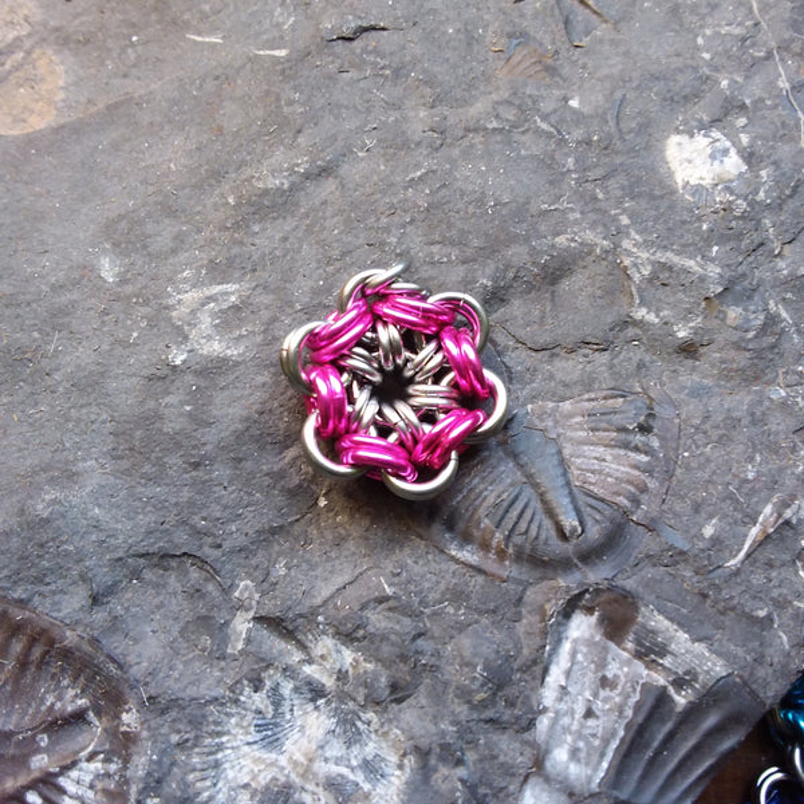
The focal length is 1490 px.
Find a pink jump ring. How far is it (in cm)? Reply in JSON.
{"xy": [414, 314], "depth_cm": 16.2}
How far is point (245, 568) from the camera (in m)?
0.165
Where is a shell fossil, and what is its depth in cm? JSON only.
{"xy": [563, 489], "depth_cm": 16.7}
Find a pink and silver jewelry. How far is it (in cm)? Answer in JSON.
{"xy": [395, 383], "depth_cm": 16.7}
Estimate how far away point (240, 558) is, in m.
0.165
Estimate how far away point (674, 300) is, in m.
0.174
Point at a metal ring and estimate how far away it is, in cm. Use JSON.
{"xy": [425, 485], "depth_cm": 15.9}
